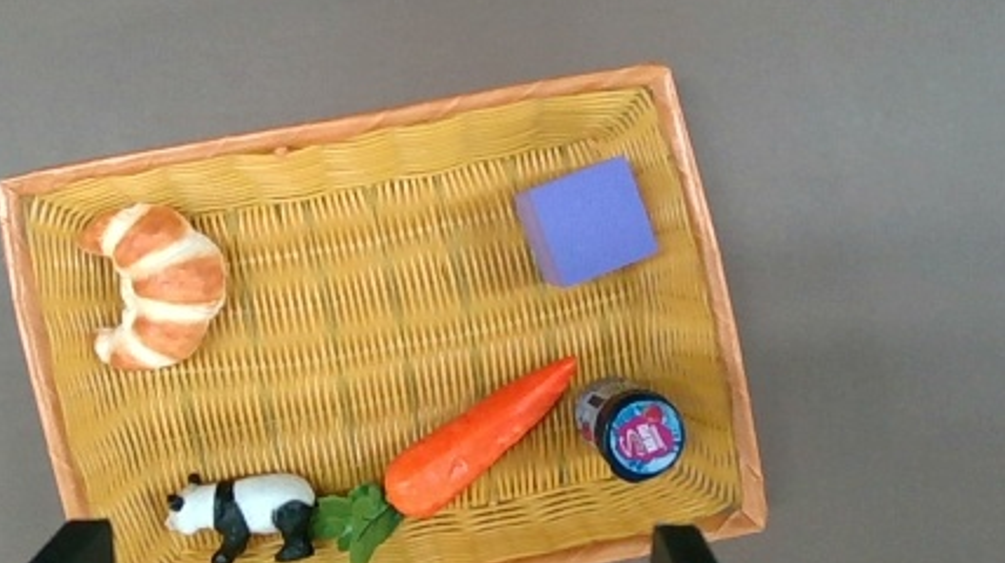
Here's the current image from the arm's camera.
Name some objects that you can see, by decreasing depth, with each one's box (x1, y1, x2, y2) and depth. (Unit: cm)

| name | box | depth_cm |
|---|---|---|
| orange toy carrot | [383, 357, 578, 518] | 54.8 |
| toy croissant | [80, 204, 228, 371] | 52.8 |
| purple block | [517, 157, 660, 286] | 52.7 |
| small jar | [575, 378, 686, 483] | 50.4 |

